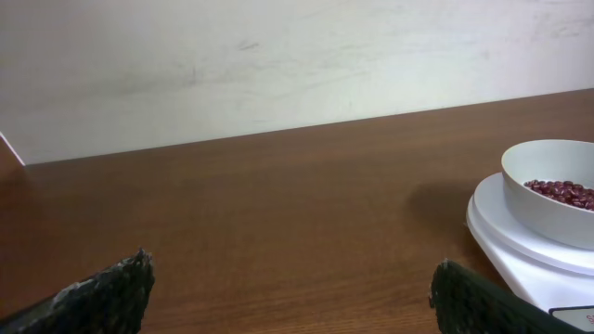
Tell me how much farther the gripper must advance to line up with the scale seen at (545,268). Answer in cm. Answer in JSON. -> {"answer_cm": 11.6}
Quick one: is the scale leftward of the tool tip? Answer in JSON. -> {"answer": false}
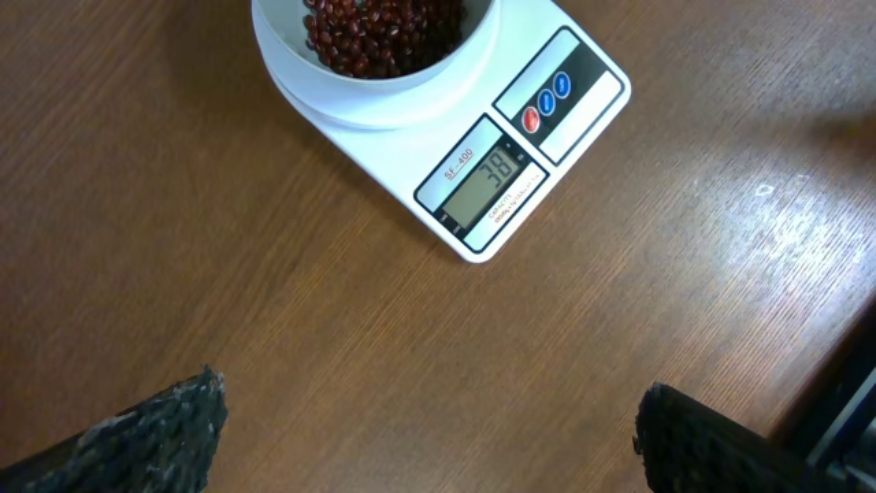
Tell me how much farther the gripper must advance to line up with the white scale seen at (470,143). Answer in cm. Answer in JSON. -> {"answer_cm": 20.0}
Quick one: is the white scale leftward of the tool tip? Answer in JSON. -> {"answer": false}
